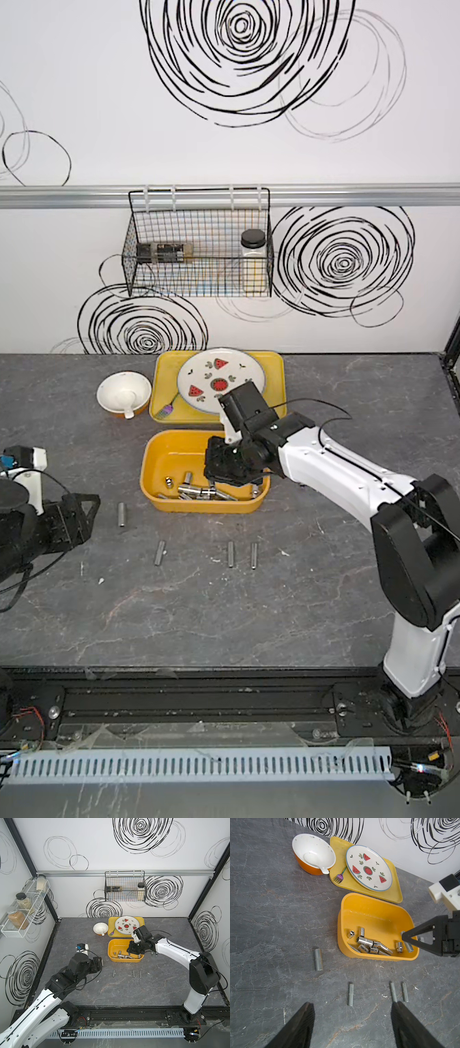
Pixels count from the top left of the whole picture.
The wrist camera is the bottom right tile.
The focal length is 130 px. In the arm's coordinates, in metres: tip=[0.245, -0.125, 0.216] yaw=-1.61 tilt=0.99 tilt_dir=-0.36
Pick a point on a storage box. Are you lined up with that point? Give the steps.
Storage box: at (370, 911)
Going straight down, the gripper lands at: (308, 1003)
Error right in the image ≈ 0.156 m
Error up in the image ≈ 0.242 m
Image right, in the arm's axes = (cos(yaw), sin(yaw)) = (cos(-1.61), sin(-1.61)) = (-0.039, -0.999)
Image up, in the arm's axes = (-sin(yaw), cos(yaw)) = (0.999, -0.039)
Move = error right × image right + error up × image up = 0.156 × (-0.039, -0.999) + 0.242 × (0.999, -0.039) = (0.236, -0.165) m
Target = tip + move = (0.245, -0.125) + (0.236, -0.165) = (0.481, -0.290) m
Distance to move = √(0.236² + (-0.165)²) = 0.288 m
Lined up (within 0.02 m)? 0.288 ≥ 0.02, so no
